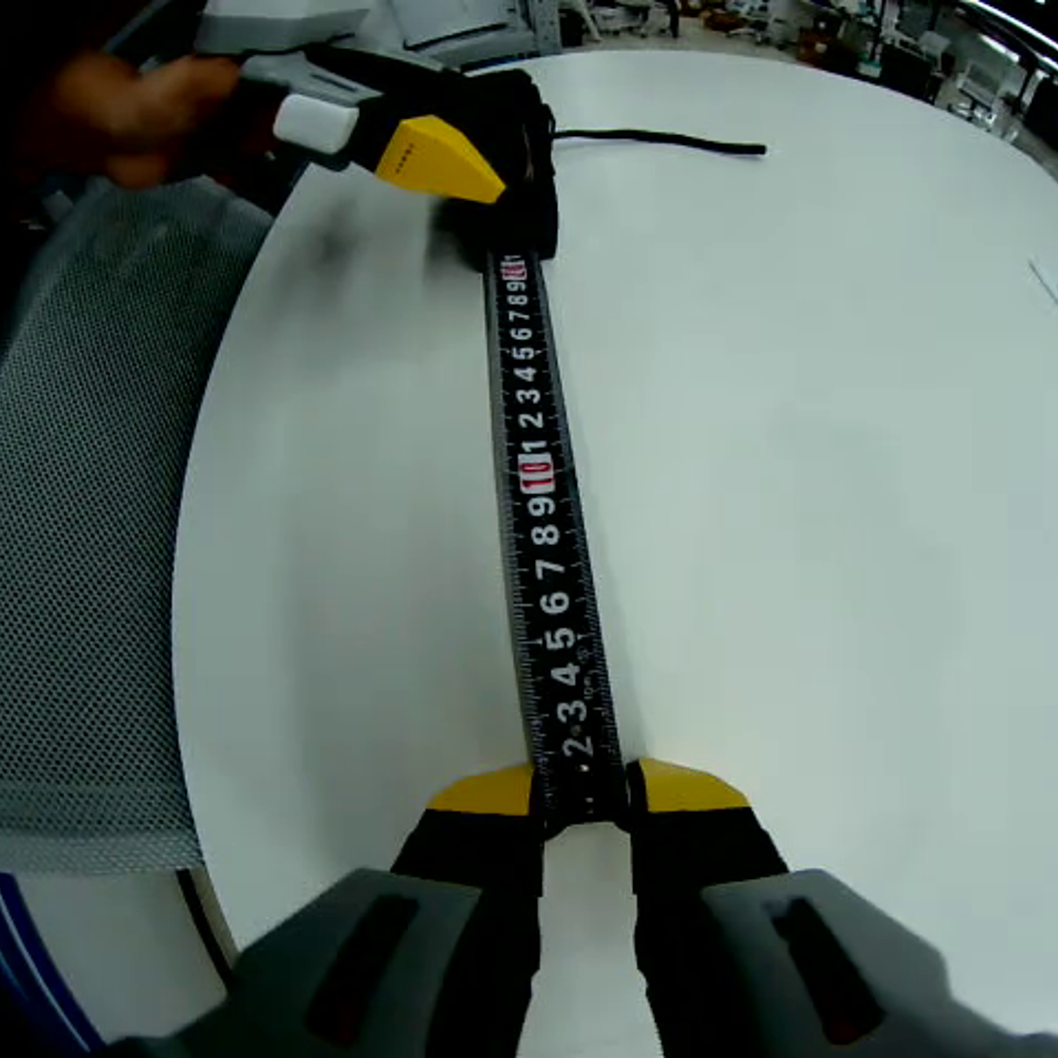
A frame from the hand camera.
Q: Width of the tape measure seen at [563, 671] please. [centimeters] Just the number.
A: 2
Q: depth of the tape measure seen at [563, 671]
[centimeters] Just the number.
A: 12
